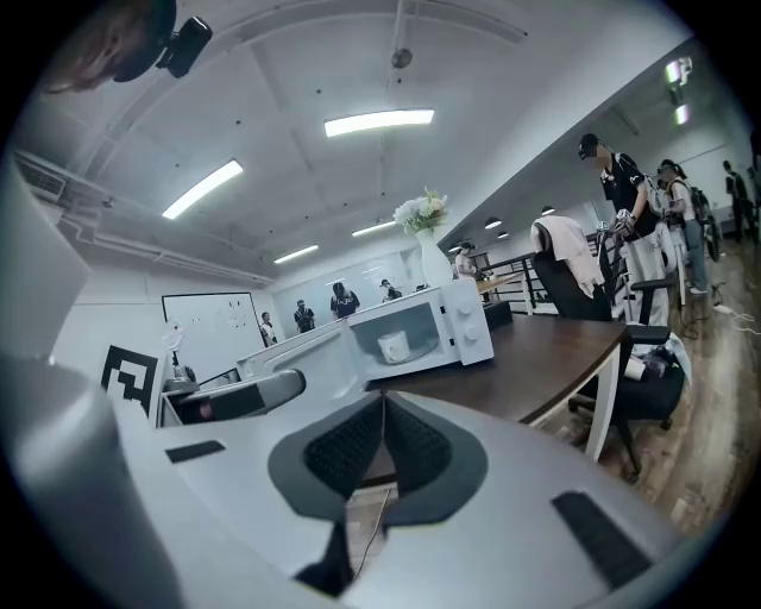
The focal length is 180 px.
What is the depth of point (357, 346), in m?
0.627
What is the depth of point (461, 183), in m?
3.195
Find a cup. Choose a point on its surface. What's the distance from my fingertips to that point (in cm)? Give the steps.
Where the fingertips would meet: pixel (373, 388), depth: about 10.7 cm
Cup: pixel (392, 346), depth: about 59.6 cm
Ahead = object depth - fingertip depth = 59.6 - 10.7 = 48.9 cm
Right of the fingertips: about 3.6 cm
Down from the fingertips: about 9.3 cm
Distance = sqrt(ahead^2 + right^2 + down^2) = sqrt(48.9^2 + 3.6^2 + 9.3^2) = 49.9 cm
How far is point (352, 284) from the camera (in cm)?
539.9
